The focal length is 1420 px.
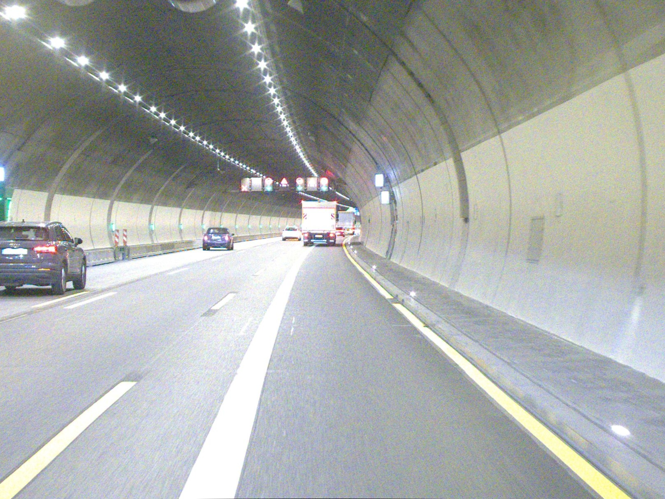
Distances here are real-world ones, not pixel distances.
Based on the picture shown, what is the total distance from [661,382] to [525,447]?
3.39 meters

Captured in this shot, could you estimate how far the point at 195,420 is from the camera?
11495mm

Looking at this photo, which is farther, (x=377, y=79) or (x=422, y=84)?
(x=377, y=79)

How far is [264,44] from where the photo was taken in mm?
47840

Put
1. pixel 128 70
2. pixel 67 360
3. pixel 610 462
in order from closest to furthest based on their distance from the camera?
pixel 610 462 < pixel 67 360 < pixel 128 70

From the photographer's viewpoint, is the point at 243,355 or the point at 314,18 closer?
the point at 243,355

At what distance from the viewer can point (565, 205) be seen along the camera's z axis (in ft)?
66.6

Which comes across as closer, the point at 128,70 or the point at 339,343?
the point at 339,343

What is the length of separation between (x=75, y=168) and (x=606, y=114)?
56.8m

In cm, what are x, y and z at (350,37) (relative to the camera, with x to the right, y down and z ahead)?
(45, -541, 3650)

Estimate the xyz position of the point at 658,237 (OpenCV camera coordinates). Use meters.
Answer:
(3.35, -0.13, 14.70)

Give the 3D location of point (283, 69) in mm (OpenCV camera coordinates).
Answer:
(-1859, -6826, 54332)

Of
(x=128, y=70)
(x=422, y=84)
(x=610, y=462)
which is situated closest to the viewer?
(x=610, y=462)

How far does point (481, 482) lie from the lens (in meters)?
8.71

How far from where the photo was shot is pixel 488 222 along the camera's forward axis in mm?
29674

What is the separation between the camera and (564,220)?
20.4 metres

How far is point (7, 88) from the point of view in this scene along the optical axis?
48.2 metres

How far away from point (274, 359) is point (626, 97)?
16.3 feet

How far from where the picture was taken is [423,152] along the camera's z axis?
4281cm

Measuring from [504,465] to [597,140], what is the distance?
898 cm

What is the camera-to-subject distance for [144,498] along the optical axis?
8.33 meters

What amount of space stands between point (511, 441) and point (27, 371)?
21.9 ft

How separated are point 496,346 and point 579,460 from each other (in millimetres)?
7637
